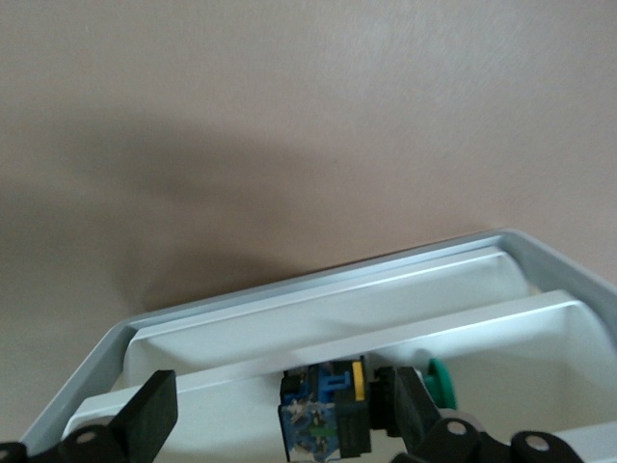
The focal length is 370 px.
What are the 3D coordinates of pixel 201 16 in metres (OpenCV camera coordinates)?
(-0.059, -0.119, 0.201)

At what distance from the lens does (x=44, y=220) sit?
244 millimetres

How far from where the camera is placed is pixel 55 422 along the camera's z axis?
176 millimetres

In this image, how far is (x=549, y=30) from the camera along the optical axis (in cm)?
20.5

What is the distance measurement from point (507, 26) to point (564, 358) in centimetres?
17.5

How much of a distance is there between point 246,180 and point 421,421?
0.170m

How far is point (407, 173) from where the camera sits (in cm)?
23.4

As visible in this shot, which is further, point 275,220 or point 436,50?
point 275,220

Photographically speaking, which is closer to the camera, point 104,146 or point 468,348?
point 468,348

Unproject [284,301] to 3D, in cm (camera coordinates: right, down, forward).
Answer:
(-1.7, 4.2, 23.7)

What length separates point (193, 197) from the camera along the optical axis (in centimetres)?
23.9

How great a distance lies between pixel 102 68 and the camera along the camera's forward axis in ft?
0.689

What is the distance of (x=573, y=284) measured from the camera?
0.591ft

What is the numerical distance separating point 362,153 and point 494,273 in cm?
10.8

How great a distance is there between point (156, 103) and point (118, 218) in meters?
0.080

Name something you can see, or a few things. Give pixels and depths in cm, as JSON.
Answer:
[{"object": "drawer", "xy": [501, 333], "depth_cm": 16.5}, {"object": "green-capped button", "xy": [439, 378], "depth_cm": 15.4}]

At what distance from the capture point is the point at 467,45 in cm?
20.8

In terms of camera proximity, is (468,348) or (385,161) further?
(385,161)
